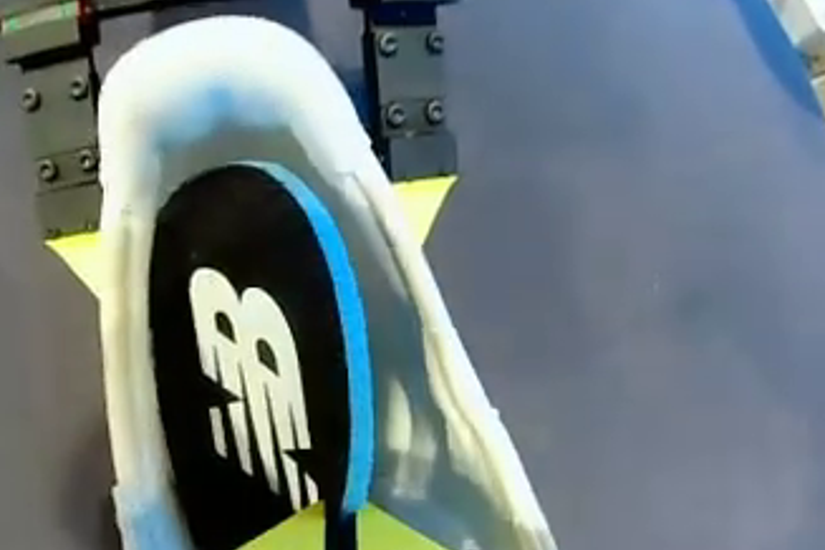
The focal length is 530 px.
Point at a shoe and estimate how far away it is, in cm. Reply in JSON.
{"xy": [261, 238], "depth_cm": 11.1}
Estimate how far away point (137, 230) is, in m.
0.11
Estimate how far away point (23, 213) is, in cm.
18.5
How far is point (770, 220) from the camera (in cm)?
23.2
